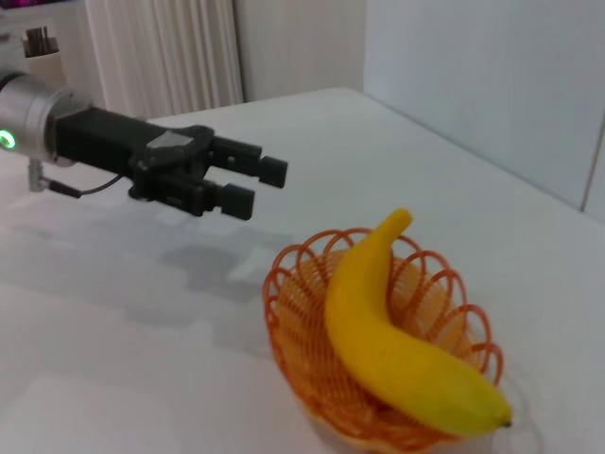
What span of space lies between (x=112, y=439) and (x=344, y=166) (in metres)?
0.375

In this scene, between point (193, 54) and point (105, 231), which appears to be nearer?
point (105, 231)

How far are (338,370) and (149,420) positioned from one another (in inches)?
4.39

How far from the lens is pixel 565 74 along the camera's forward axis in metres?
0.496

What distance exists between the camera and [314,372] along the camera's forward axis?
341 mm

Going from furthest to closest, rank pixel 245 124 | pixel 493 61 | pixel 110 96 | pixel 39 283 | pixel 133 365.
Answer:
pixel 110 96
pixel 245 124
pixel 493 61
pixel 39 283
pixel 133 365

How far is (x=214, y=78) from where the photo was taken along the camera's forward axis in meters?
1.620

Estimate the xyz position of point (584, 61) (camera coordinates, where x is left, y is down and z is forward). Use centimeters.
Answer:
(-22.7, -13.8, 47.5)

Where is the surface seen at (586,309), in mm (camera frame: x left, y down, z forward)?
(-190, 56, 394)

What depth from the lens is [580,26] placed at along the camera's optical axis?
470 millimetres

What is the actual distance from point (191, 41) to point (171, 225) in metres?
1.158

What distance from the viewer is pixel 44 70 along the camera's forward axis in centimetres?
166.8

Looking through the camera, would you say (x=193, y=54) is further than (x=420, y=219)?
Yes

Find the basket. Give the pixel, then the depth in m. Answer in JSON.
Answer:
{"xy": [319, 364], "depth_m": 0.347}

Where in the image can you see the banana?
(396, 346)

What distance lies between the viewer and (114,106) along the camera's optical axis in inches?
62.24

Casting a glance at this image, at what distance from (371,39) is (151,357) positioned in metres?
0.556

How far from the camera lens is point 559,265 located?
1.447 ft

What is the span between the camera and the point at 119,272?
1.493 ft
